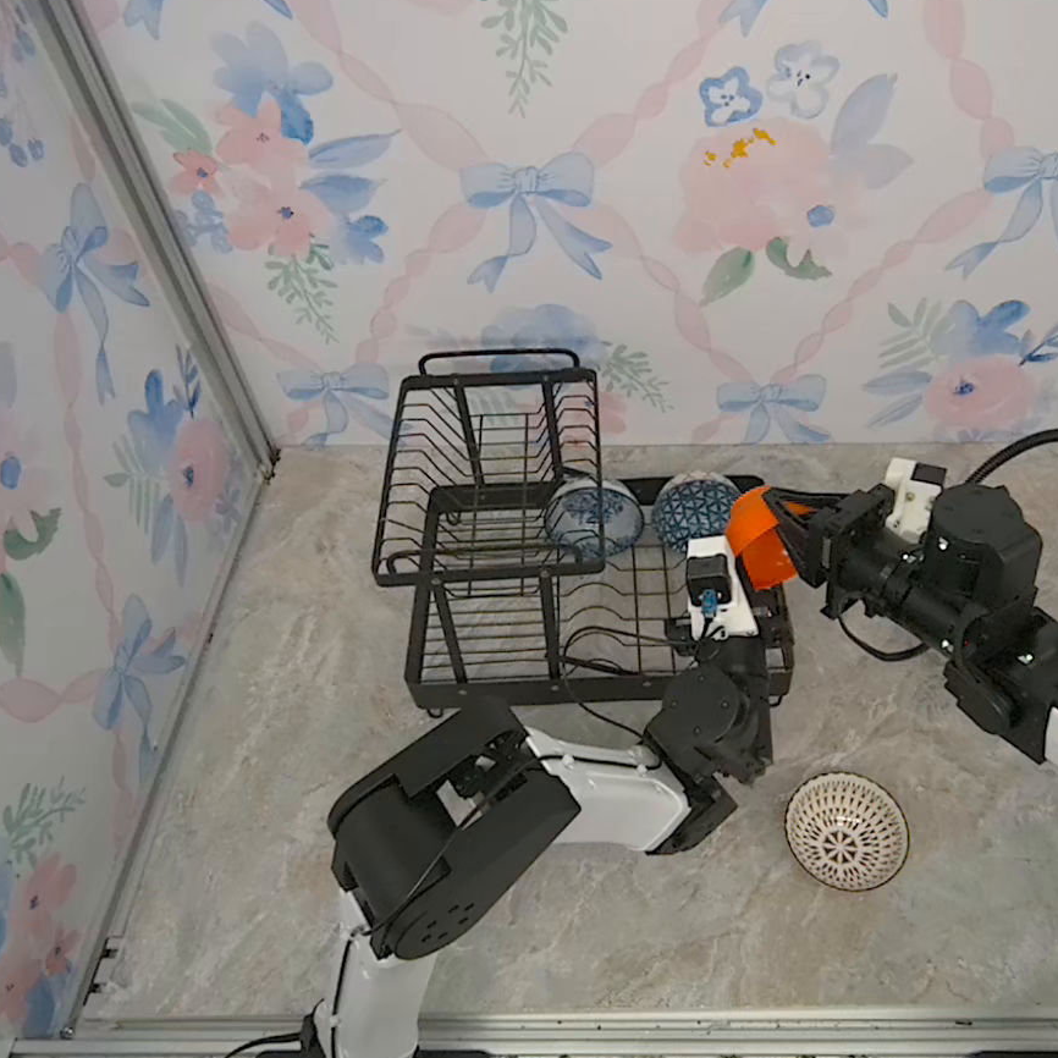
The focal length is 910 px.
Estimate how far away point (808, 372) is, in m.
1.164
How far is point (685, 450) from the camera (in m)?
1.230
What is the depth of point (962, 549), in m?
0.576
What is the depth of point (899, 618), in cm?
66.0
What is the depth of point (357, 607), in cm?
107.0
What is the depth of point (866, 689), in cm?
100.4
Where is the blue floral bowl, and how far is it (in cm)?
(591, 518), 111.4 cm
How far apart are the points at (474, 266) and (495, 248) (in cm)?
3.6
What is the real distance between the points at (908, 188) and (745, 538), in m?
0.484
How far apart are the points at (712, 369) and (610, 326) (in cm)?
14.4
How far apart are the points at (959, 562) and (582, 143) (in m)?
0.619
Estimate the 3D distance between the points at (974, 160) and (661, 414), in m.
0.475
